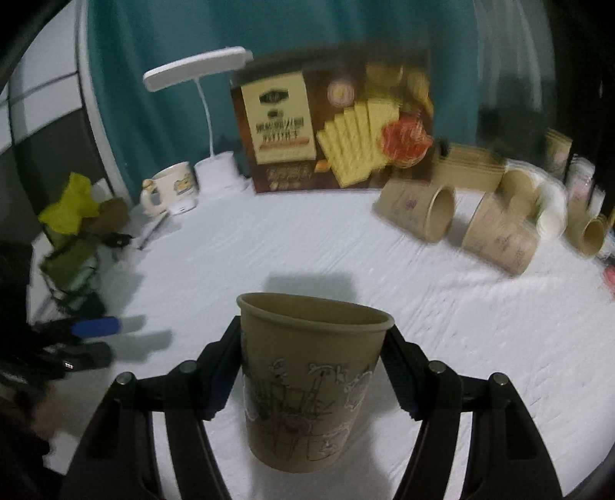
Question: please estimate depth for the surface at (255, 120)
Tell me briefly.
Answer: Looks like 13.8 inches.

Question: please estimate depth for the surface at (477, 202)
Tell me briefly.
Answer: Looks like 12.9 inches.

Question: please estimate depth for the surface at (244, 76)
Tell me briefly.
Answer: Looks like 11.7 inches.

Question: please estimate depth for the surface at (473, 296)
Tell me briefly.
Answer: Looks like 7.8 inches.

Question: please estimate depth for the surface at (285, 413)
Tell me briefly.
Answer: Looks like 3.0 inches.

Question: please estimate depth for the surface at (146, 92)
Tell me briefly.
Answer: Looks like 15.7 inches.

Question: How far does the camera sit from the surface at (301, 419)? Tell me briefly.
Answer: 3.0 inches.

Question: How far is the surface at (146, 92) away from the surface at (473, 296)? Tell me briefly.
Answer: My estimate is 31.7 inches.

